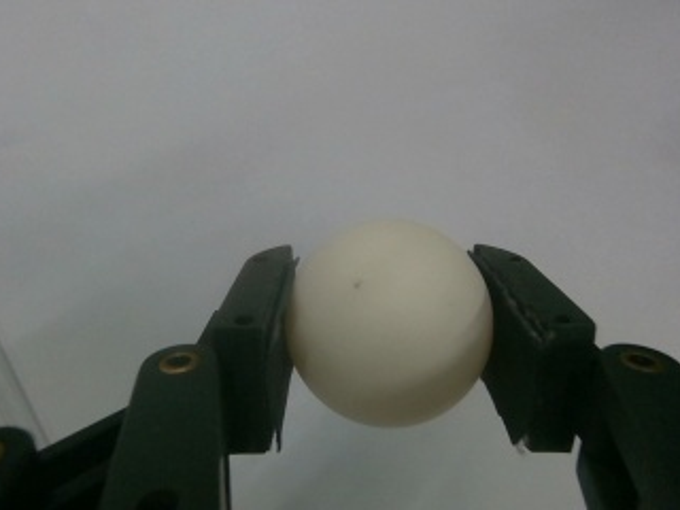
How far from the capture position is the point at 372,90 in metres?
0.269

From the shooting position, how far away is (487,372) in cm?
7.9

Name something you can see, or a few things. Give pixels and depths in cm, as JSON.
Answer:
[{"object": "white ball", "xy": [387, 319], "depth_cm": 7.0}]

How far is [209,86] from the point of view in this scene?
0.246 meters

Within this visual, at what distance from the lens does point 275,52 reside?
10.61 inches

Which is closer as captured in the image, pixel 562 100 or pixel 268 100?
pixel 268 100

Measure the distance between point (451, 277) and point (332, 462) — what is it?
0.116m

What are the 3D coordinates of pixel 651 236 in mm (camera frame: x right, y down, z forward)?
(170, -10, 252)

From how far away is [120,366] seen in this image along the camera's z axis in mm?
166

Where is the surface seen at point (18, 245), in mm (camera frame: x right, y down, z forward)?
(-128, -4, 182)

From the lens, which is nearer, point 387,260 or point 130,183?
point 387,260

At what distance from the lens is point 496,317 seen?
7.5 centimetres

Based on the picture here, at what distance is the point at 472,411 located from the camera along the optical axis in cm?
18.3

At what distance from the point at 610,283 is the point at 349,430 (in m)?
0.153

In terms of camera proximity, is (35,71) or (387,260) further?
(35,71)

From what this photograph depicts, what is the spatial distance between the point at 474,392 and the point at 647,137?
0.732 ft

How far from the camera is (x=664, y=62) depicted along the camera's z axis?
348 mm

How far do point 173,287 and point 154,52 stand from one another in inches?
5.69
